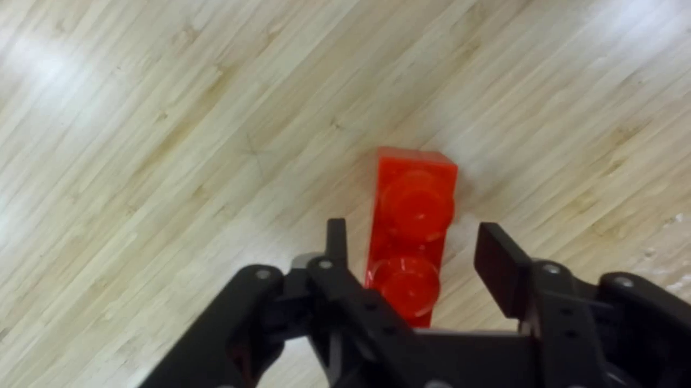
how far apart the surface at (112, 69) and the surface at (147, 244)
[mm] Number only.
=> 88
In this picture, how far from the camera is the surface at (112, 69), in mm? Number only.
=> 185
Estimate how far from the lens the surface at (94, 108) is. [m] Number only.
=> 0.190
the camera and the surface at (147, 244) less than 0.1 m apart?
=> no
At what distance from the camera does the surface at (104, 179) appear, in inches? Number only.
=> 7.9
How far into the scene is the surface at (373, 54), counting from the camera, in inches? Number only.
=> 6.9
